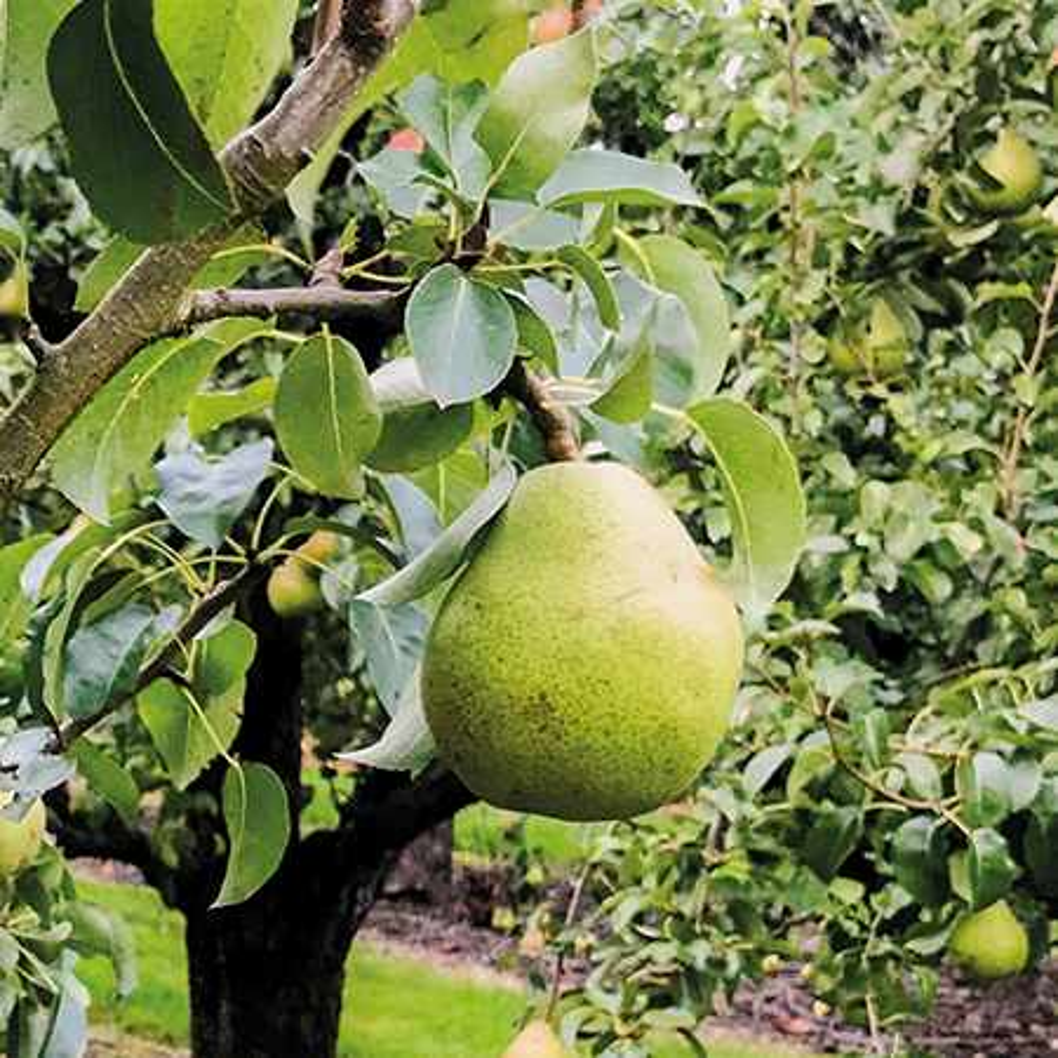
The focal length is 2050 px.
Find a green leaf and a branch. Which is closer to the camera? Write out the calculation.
Green leaf: at (137, 414), depth ≈ 55.2 cm
Branch: at (168, 650), depth ≈ 64.9 cm
Comparison: 55.2 < 64.9
Closer to the camera: green leaf
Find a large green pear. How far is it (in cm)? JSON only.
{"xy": [584, 652], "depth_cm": 51.6}
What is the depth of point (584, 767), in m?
0.516
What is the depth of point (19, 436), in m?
0.448
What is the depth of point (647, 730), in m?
0.515
